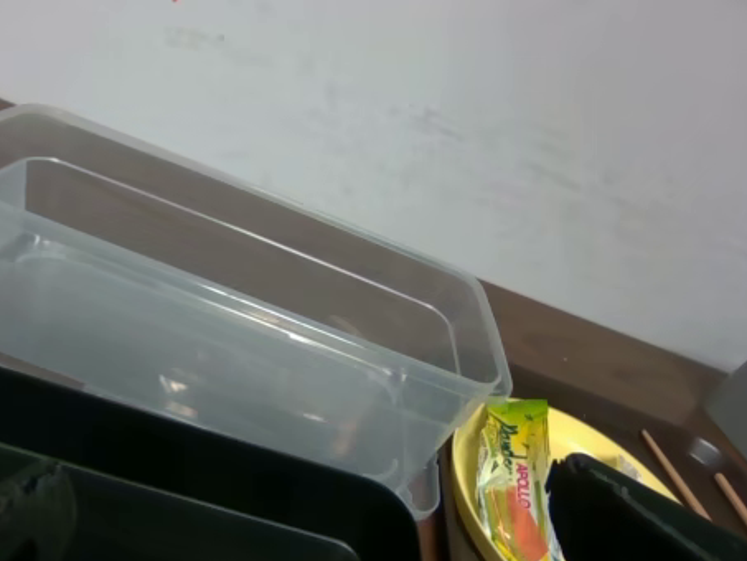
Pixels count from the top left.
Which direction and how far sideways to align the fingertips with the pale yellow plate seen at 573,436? About 0.201 meters to the right, I think.
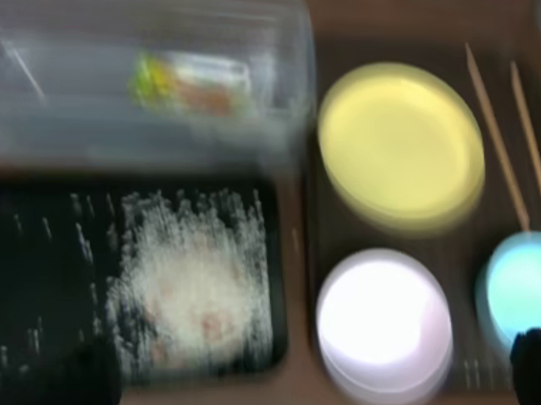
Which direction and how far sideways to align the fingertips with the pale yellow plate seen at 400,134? About 0.096 meters to the right, I think.
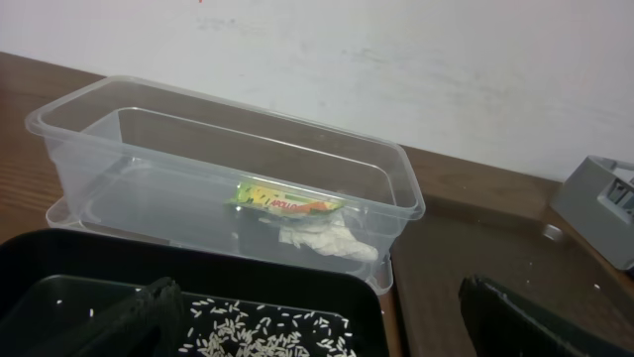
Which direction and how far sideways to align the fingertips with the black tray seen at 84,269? About 0.180 meters to the left, I think.
